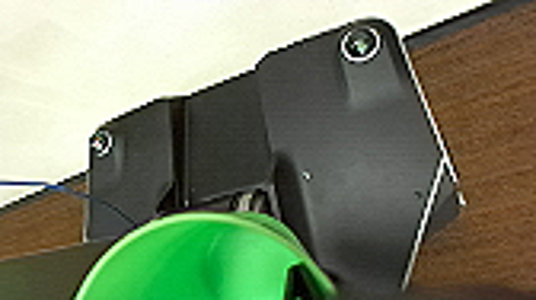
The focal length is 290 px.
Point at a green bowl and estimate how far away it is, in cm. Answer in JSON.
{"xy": [193, 256], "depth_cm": 16.6}
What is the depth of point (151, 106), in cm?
58.7
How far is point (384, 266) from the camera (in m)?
0.358
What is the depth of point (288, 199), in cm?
41.8
